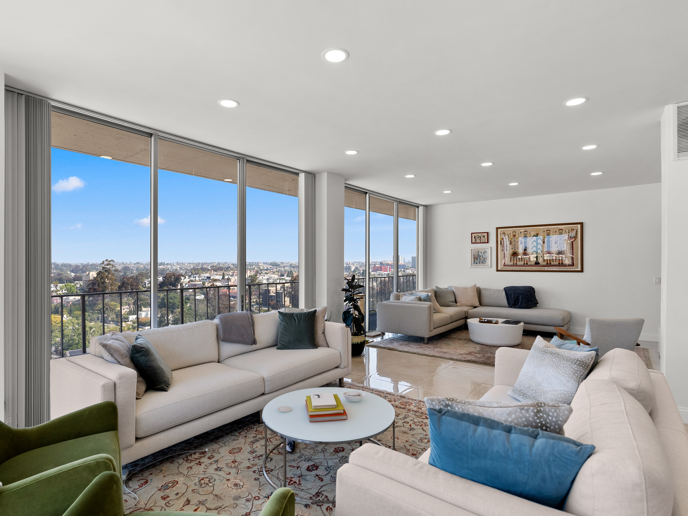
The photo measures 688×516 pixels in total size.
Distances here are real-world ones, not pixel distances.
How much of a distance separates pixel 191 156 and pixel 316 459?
10.4 feet

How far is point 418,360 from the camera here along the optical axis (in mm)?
5026

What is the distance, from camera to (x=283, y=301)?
5111 millimetres

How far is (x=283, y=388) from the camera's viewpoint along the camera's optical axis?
3196 mm

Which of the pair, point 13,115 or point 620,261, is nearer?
point 13,115

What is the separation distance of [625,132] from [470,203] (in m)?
4.24

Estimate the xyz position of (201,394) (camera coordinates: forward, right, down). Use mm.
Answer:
(2572, -987, 940)

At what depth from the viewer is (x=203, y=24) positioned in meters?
1.94

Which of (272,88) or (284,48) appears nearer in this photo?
(284,48)

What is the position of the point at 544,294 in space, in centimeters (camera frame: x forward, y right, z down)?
(720, 372, 67)

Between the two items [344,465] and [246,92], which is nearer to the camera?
[344,465]

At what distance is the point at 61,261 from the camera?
296 centimetres

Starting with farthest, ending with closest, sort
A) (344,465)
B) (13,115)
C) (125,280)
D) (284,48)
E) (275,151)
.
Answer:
(275,151) > (125,280) > (13,115) > (284,48) > (344,465)

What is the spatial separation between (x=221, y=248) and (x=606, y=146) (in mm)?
4347

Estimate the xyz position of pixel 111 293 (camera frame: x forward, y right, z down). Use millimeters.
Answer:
(3289, -2076, 319)

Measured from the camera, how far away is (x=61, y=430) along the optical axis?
71.5 inches

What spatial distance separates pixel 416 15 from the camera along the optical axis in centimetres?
192

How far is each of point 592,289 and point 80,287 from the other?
748cm

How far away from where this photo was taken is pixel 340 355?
3.86 m

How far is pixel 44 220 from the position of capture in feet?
8.99

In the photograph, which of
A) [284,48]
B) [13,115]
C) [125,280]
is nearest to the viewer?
[284,48]

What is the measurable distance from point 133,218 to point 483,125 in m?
3.34

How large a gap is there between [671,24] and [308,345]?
134 inches
